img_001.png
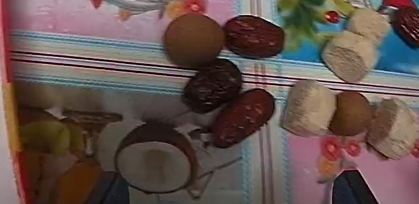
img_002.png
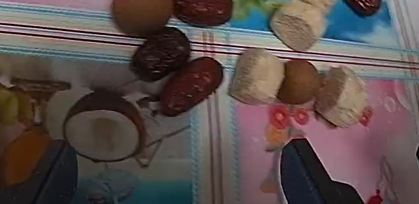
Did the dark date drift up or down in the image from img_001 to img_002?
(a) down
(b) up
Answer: b
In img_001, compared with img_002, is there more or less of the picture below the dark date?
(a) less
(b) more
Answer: a
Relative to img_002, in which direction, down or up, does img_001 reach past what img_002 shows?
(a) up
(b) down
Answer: a
